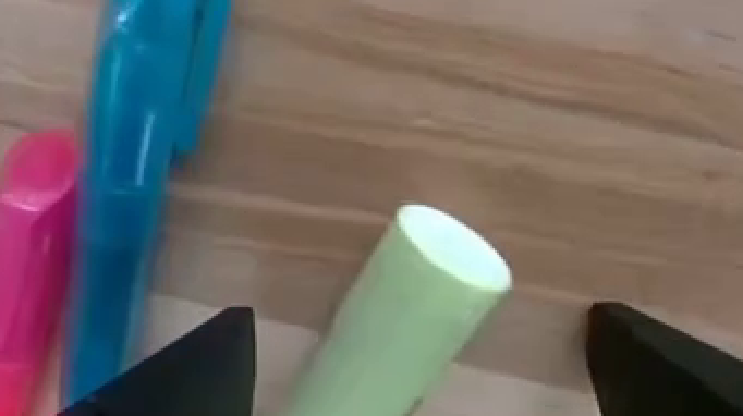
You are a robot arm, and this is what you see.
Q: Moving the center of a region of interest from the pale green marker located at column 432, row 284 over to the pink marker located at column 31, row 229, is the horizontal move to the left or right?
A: left
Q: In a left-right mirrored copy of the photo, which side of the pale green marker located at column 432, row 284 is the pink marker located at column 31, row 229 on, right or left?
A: right
